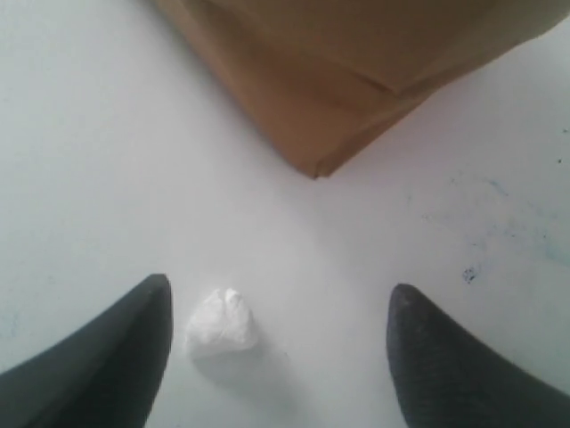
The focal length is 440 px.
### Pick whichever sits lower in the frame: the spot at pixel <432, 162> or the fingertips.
The fingertips.

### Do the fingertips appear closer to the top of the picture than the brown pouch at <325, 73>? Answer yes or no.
No.

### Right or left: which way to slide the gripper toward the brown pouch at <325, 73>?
Right.

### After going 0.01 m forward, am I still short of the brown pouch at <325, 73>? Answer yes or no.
Yes.

